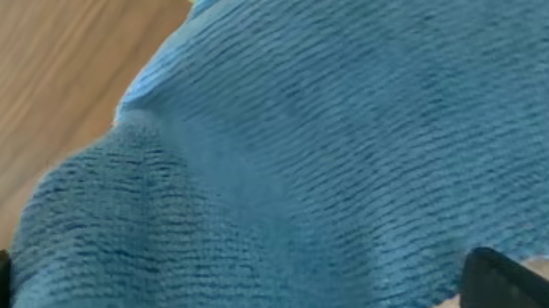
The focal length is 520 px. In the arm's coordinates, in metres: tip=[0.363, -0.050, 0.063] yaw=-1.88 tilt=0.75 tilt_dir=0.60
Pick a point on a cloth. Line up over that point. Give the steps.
Cloth: at (449, 80)
Where the gripper would land: (232, 289)
Offset right in the image: about 0.028 m
Offset up in the image: about 0.039 m
Image right, in the arm's axes = (cos(yaw), sin(yaw)) = (cos(-1.88), sin(-1.88)) = (-0.304, -0.953)
Image up, in the arm's axes = (-sin(yaw), cos(yaw)) = (0.953, -0.304)
Move = offset right * image right + offset up * image up = 0.028 * (-0.304, -0.953) + 0.039 * (0.953, -0.304) = (0.029, -0.039) m
Target = tip + move = (0.363, -0.050) + (0.029, -0.039) = (0.392, -0.089) m
Length of the move = sqrt(0.029^2 + (-0.039)^2) = 0.049 m
Already lined up (within 0.02 m)? 0.049 >= 0.02, so no
